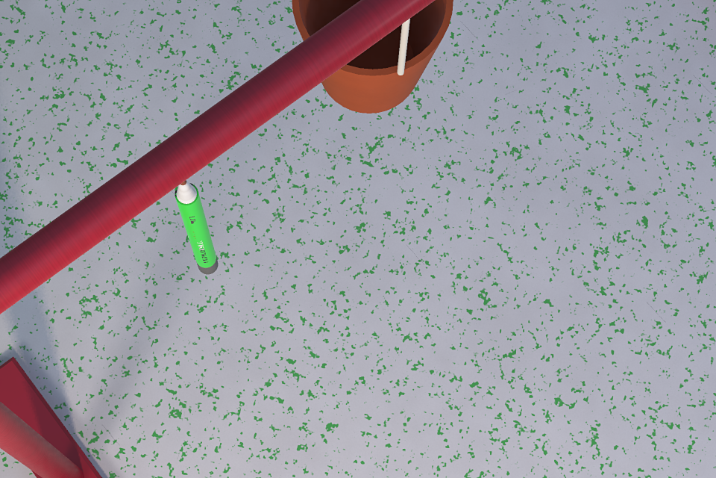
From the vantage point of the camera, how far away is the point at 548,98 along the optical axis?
1070 millimetres

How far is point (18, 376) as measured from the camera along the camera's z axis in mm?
1009

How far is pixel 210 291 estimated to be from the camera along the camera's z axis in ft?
3.398

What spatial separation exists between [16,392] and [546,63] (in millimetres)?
383

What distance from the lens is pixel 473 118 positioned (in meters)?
1.066

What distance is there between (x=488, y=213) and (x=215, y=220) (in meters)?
0.168

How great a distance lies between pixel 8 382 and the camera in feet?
3.308

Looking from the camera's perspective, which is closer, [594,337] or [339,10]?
[339,10]

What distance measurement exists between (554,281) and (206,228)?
368 millimetres

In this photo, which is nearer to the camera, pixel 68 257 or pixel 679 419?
pixel 68 257

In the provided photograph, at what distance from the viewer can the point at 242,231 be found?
1046mm

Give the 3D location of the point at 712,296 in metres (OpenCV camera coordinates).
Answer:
(0.215, 0.035, 1.039)

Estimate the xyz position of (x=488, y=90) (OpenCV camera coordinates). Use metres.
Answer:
(0.082, -0.093, 1.070)

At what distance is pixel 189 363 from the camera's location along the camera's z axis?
1025 mm

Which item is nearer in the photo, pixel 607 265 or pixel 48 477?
pixel 48 477

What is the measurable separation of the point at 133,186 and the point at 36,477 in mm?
419

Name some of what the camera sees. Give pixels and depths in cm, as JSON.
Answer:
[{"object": "pen", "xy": [196, 227], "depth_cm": 70.9}]

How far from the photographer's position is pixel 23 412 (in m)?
1.004
